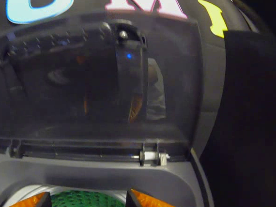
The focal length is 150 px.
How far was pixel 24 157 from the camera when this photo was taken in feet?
0.680

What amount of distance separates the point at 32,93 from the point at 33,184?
228mm

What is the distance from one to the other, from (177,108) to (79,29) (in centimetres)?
18.1

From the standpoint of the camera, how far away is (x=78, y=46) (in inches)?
7.00

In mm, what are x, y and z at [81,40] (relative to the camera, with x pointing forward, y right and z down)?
(175, -64, -97)

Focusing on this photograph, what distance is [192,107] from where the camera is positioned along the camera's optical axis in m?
0.226

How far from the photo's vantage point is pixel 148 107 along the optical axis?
0.220 meters

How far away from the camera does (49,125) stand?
21.2 cm

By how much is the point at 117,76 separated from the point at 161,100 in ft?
0.235

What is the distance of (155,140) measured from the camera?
0.779ft

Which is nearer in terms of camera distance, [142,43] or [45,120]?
[142,43]

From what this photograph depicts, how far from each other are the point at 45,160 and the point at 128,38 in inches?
10.13

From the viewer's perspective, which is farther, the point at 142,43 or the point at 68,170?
the point at 68,170

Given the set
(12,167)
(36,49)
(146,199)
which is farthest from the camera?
(12,167)

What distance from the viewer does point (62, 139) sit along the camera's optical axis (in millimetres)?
222

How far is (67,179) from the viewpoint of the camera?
0.220 m

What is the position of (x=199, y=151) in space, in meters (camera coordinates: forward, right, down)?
(0.778, 0.359, 0.273)
